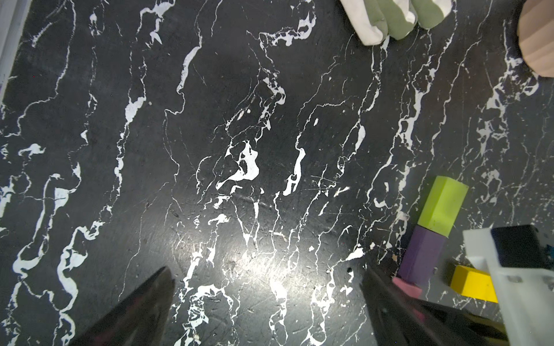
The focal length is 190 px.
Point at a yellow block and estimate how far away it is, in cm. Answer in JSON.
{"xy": [472, 282], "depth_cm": 23.3}
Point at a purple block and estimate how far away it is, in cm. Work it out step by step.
Position in the image: (420, 258)
Endpoints: (410, 282), (431, 231)
Size in pixels = sqrt((431 - 410)^2 + (282 - 231)^2) = 55 px
Actual size ≈ 6.1 cm
Distance = focal length * actual size / size in pixels = 190 * 6.1 / 55 = 21.1 cm
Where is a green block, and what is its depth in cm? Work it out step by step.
Position in the image: (443, 204)
Endpoints: (432, 230), (453, 179)
Size in pixels = sqrt((453 - 432)^2 + (230 - 179)^2) = 55 px
Actual size ≈ 6.0 cm
Distance = focal length * actual size / size in pixels = 190 * 6.0 / 55 = 20.7 cm
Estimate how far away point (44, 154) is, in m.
0.190
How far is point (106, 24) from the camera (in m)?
0.187
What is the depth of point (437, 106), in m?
0.227
